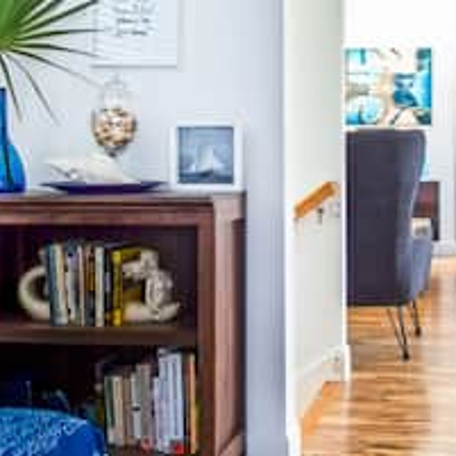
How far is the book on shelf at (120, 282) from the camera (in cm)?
260.2
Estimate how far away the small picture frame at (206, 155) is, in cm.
278.9
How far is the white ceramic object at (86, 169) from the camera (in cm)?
264.5
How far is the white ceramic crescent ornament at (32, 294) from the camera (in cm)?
272.5
